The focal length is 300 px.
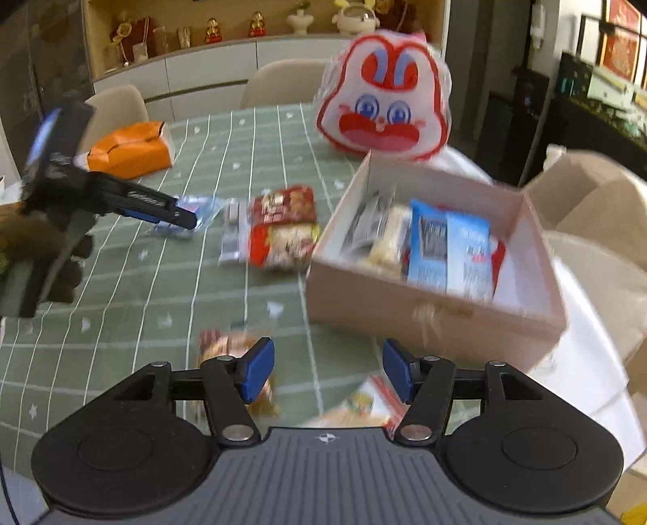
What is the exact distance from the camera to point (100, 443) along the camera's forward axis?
4.2 cm

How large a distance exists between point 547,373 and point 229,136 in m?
0.617

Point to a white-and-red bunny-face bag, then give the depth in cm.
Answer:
(386, 111), 39.0 cm

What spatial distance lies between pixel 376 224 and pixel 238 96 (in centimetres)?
118.8

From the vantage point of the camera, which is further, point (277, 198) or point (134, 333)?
point (277, 198)

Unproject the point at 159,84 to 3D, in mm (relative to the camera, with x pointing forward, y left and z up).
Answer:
(1004, 753, 853)

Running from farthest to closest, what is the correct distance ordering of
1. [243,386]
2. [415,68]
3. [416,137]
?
1. [416,137]
2. [415,68]
3. [243,386]

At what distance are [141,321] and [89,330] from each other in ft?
0.213

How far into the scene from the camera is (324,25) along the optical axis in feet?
3.578

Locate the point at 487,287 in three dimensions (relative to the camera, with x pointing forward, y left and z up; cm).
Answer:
(24.9, -14.6, -1.3)

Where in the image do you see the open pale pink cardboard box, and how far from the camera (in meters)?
(429, 319), 0.182 meters

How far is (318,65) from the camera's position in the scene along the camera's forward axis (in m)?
0.760

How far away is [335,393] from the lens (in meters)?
0.202

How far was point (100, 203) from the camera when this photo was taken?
172 millimetres

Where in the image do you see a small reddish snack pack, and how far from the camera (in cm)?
(220,343), 20.5 cm

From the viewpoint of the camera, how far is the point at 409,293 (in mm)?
188

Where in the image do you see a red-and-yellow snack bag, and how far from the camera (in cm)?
(283, 228), 30.5 cm

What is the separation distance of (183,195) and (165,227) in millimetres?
76

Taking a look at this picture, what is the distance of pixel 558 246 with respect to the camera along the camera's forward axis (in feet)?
1.071

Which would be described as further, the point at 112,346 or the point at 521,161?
the point at 521,161

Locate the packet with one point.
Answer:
(200, 210)

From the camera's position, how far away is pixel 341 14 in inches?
39.38
